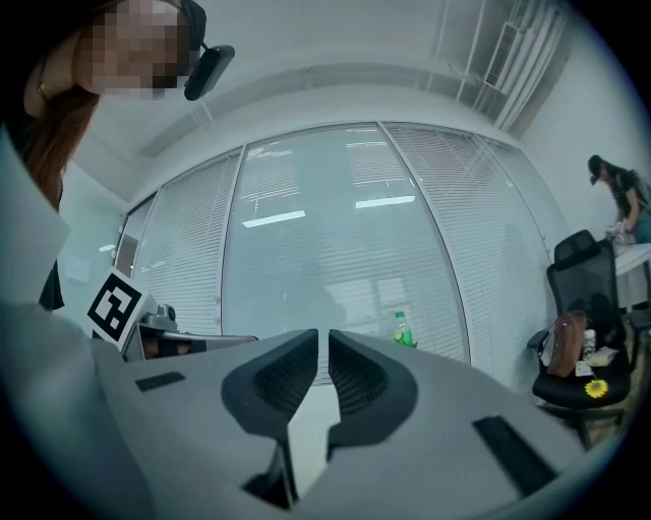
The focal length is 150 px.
### the depth at the spot at pixel (417, 221)?
1) 66.0 centimetres
2) 451.5 centimetres
3) 237.8 centimetres
4) 125.3 centimetres
1

### Judge whether the spot at pixel (412, 264) lies more than 80 centimetres away from the camera.
1) Yes
2) No
2

### What's the distance from my viewpoint to the spot at pixel (374, 224)?
1) 67.8 centimetres
2) 46.0 centimetres
3) 31.2 centimetres
1

### What's the distance between the spot at pixel (417, 221) and the spot at pixel (412, 264)?
1) 11.7 centimetres
2) 6.3 centimetres
3) 21.8 centimetres
3

### depth from camera for the spot at pixel (324, 298)
1) 98.7 centimetres
2) 59.7 centimetres
2

